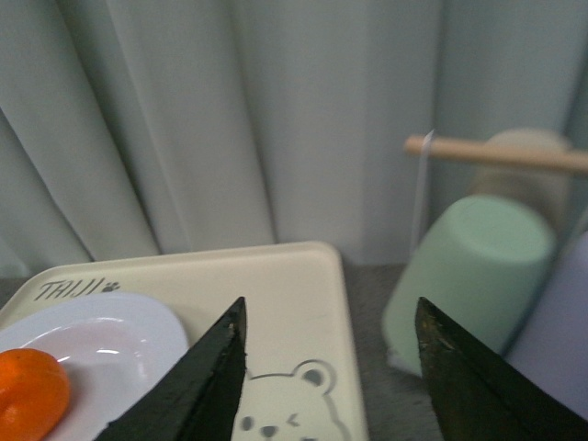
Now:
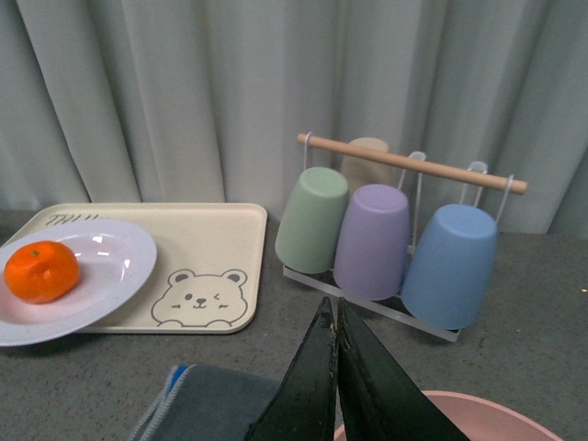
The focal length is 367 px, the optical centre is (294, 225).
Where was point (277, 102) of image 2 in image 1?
[352, 89]
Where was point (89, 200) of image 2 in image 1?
[91, 258]
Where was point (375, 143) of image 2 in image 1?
[525, 137]
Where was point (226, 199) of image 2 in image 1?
[277, 239]
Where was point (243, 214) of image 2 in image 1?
[302, 259]
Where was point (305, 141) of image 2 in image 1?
[422, 148]
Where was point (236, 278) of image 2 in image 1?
[317, 378]
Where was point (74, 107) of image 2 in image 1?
[46, 133]
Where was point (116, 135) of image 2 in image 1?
[113, 168]
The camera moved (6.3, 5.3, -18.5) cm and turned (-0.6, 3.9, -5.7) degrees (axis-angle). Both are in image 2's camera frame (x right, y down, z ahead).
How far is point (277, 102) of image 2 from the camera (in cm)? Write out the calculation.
Same point in image 1: (352, 89)
Lens distortion: small
Without the rotation = (352, 89) rotated by (0.6, -3.9, 5.7) degrees = (340, 91)
Parallax in x = 340 - 277 = 63 px
Pixels from centre = 340 - 294 = 46 px
Depth = (focal length × move right - pixels from centre × move ahead) / parallax = (367 × 6.3 - 46 × (-18.5)) / 63 = (2312.1 - (-851)) / 63 = 3163.1 / 63 = 50.2 cm
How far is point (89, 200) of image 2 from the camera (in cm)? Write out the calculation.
Same point in image 1: (91, 258)
Lens distortion: small
Without the rotation = (91, 258) rotated by (0.6, -3.9, 5.7) degrees = (55, 233)
Parallax in x = 55 - 89 = -34 px
Pixels from centre = 55 - 294 = -239 px
Depth = (focal length × move right - pixels from centre × move ahead) / parallax = (367 × 6.3 - (-239) × (-18.5)) / (-34) = (2312.1 - 4421.5) / (-34) = -2109.4 / (-34) = 62.0 cm
